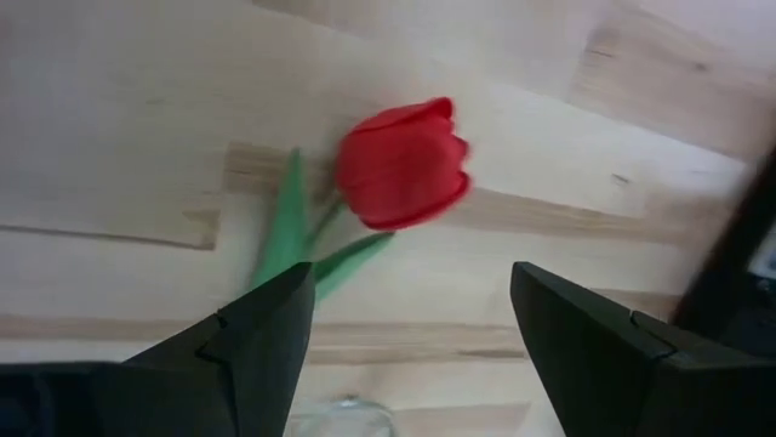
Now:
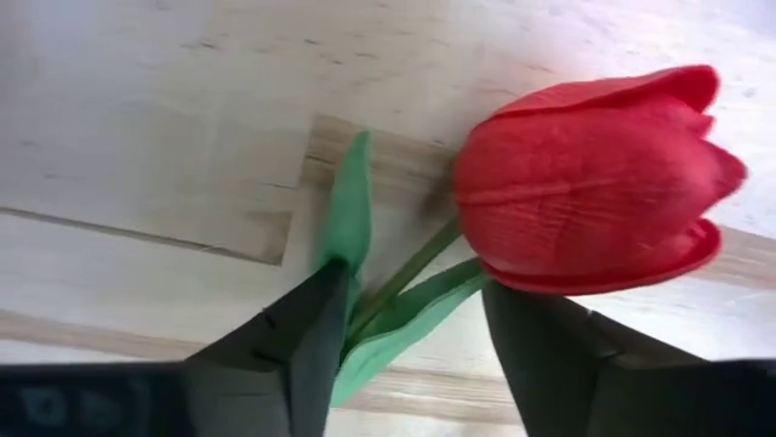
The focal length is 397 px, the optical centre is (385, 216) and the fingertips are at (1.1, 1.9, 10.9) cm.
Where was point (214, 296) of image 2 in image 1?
[167, 280]
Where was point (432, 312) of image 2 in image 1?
[340, 271]
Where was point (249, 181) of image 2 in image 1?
[187, 191]
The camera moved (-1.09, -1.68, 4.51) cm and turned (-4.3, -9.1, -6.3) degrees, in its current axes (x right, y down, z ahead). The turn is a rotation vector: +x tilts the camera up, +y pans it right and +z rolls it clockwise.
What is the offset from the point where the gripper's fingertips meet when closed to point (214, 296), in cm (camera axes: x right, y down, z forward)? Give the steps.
Match in image 1: (167, 280)
Lens distortion: small
Corrected for the turn = (167, 280) rotated by (4.3, 9.1, 6.3) degrees = (241, 227)
Disparity in y = 227 - 296 = -69 px
Pixels from centre = 227 - 216 = 11 px
Depth = (focal length × move down - pixels from centre × move ahead) / disparity = (397 × (-1.68) - 11 × 4.51) / (-69) = (-666.96 - 49.61) / (-69) = -716.57 / (-69) = 10.4 cm
Right of the camera = (x - centre x) × depth / focal length = (214 - 385) × 10.4 / 397 = -4.5 cm
Down from the camera = (y - centre y) × depth / focal length = (296 - 216) × 10.4 / 397 = 2.1 cm
From the fingertips = (right, down, depth) - fingertips = (-4.5, 2.1, 10.4) - (1.1, 1.9, 10.9) = (-5.6, 0.2, -0.5) cm
Between the fingers? no
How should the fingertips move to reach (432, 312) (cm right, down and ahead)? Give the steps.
Match in image 1: (340, 271)
Lens distortion: small
Corrected for the turn = (340, 271) rotated by (4.3, 9.1, 6.3) degrees = (399, 239)
Disparity in y = 239 - 312 = -73 px
Pixels from centre = 239 - 216 = 23 px
Depth = (focal length × move down - pixels from centre × move ahead) / disparity = (397 × (-1.68) - 23 × 4.51) / (-73) = (-666.96 - 103.73) / (-73) = -770.69 / (-73) = 10.6 cm
Right of the camera = (x - centre x) × depth / focal length = (432 - 385) × 10.6 / 397 = 1.3 cm
Down from the camera = (y - centre y) × depth / focal length = (312 - 216) × 10.6 / 397 = 2.6 cm
From the fingertips = (right, down, depth) - fingertips = (1.3, 2.6, 10.6) - (1.1, 1.9, 10.9) = (0.2, 0.7, -0.3) cm
Between the fingers? yes
